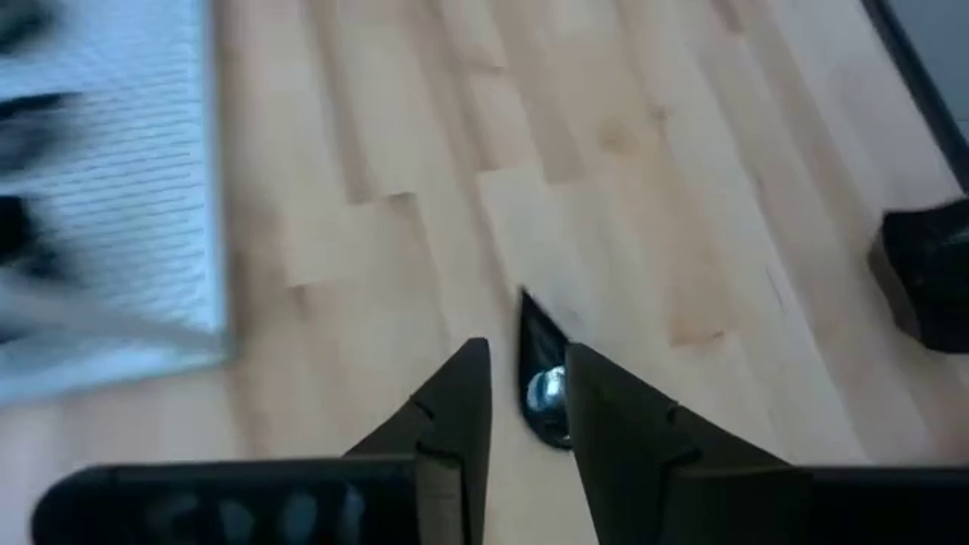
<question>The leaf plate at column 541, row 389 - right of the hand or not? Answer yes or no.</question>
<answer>yes</answer>
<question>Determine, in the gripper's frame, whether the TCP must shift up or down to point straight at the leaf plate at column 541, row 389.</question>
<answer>down</answer>
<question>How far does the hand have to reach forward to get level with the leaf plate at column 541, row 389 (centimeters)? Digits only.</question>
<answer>15.2</answer>
